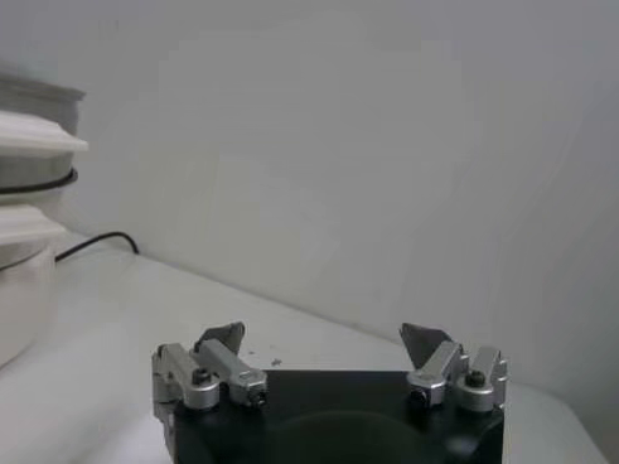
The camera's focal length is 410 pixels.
In camera coordinates, the spot at pixel (363,303) has a depth of 55.7 centimetres.
Relative to the camera, the spot at pixel (303,423) sits at a depth of 13.5 centimetres.
Depth comparison of the spot at pixel (489,184) and the spot at pixel (206,64): the farther is the spot at pixel (206,64).
